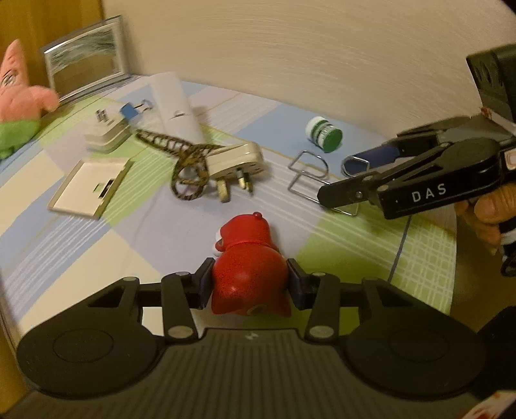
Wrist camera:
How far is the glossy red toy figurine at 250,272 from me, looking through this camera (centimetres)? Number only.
11.7
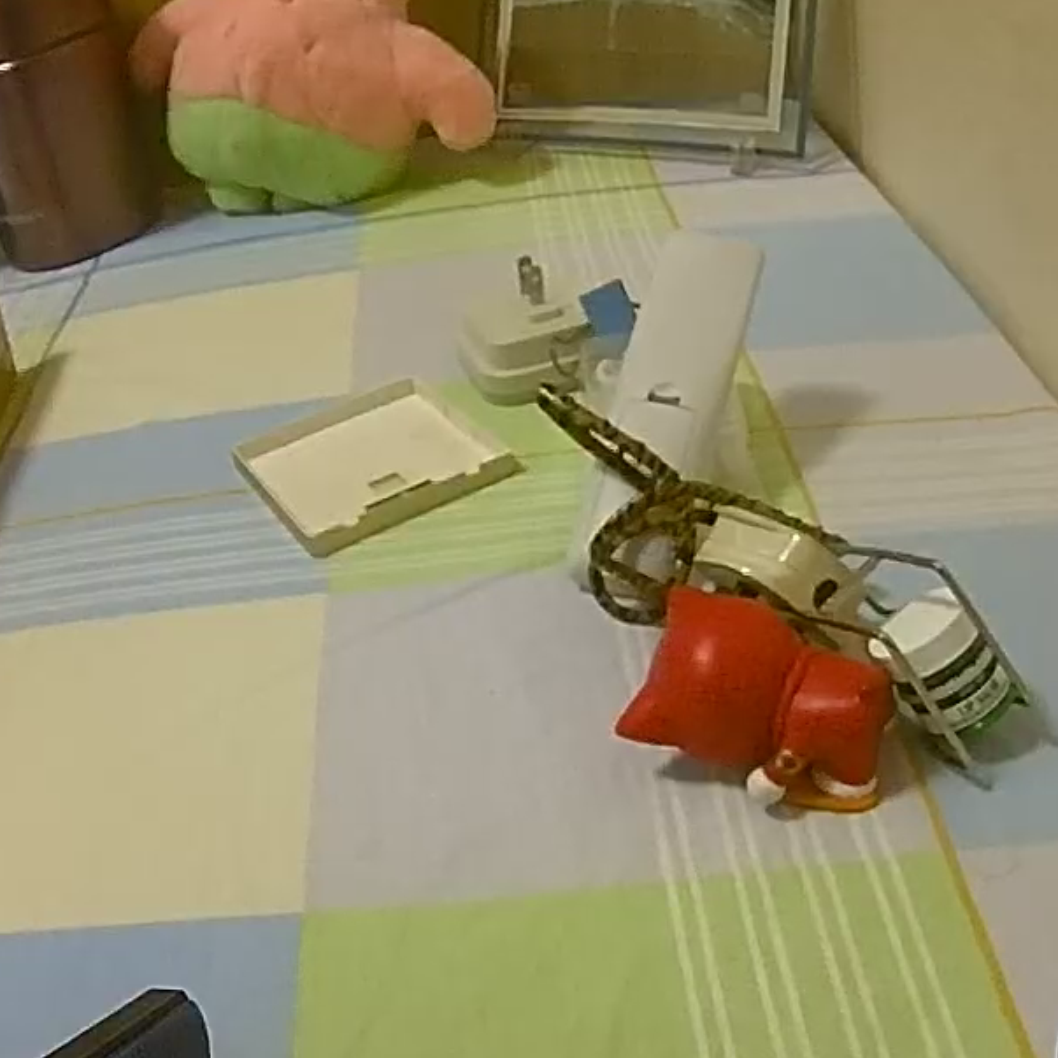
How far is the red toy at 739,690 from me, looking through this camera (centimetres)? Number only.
34.0
